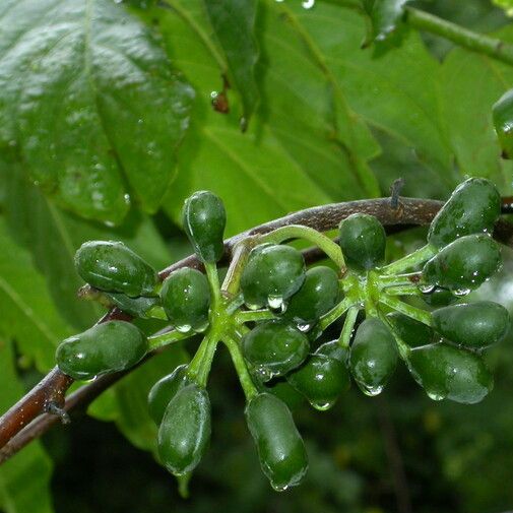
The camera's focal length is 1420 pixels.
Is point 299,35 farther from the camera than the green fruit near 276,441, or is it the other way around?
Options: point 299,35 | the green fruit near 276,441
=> point 299,35
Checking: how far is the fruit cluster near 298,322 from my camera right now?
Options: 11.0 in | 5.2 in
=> 11.0 in
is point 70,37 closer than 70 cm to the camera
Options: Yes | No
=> Yes
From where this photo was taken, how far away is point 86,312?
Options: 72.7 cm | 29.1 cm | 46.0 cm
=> 46.0 cm
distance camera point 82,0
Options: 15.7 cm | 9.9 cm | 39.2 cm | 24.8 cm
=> 39.2 cm
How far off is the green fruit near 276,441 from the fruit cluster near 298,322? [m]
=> 0.024 m
